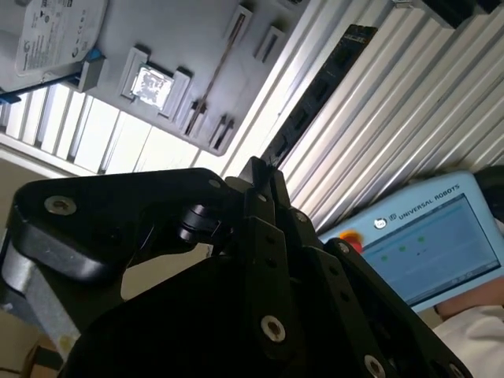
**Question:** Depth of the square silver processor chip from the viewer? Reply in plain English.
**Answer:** The scene depth at the square silver processor chip is 12.9 inches.

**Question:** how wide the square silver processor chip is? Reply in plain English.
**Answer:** To fit around the square silver processor chip, the fingers should spread 1.4 inches.

